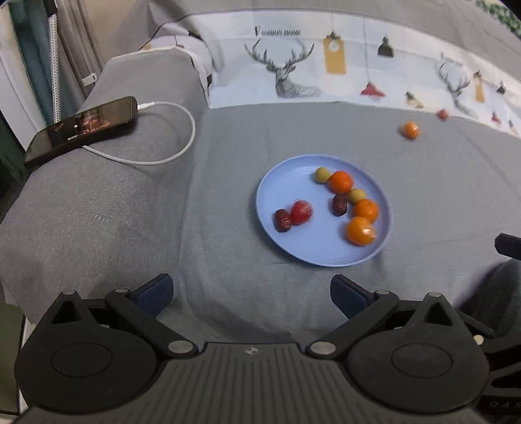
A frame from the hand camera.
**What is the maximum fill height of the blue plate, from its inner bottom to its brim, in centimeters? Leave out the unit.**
2.0

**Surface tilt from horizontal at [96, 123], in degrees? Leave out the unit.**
8

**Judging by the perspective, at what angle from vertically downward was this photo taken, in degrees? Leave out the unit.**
36

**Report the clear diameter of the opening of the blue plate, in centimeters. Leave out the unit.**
18.2

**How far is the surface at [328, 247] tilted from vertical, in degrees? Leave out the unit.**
90

